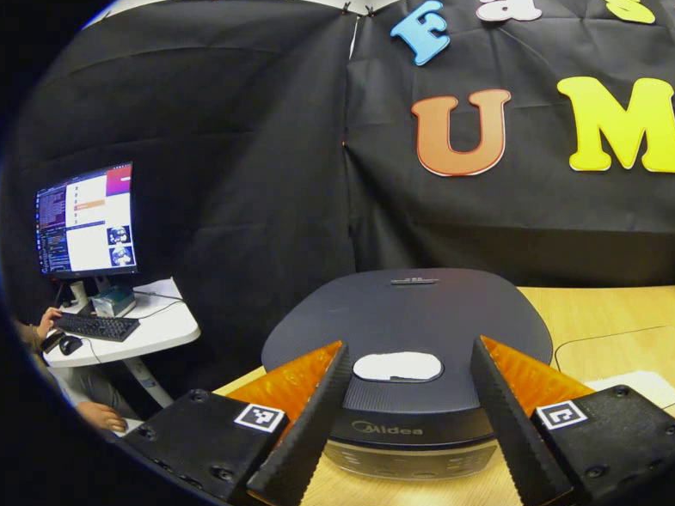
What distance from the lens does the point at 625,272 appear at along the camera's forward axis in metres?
0.379

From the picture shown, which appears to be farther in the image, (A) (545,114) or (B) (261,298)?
(B) (261,298)

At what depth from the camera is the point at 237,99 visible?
718 mm

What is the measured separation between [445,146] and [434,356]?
701mm

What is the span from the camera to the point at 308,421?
8.4 centimetres

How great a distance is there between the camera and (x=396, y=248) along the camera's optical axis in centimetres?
86.0

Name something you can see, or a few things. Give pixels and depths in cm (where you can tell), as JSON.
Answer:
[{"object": "rice cooker", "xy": [404, 333], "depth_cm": 17.7}, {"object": "monitor", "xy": [87, 220]}]

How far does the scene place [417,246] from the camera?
0.787 metres

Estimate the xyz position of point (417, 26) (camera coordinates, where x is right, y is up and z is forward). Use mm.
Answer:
(201, 920, 625)

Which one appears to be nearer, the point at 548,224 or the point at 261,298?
the point at 548,224

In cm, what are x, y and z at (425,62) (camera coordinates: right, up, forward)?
(23.4, 71.0, 65.7)

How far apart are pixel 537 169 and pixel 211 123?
0.939 metres

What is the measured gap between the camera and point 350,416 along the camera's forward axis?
12.5 centimetres

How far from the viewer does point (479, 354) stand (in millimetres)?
122

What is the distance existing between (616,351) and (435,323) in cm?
36.5

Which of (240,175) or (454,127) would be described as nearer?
(454,127)

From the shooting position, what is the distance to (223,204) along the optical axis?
0.802 m

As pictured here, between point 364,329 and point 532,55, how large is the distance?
0.820m
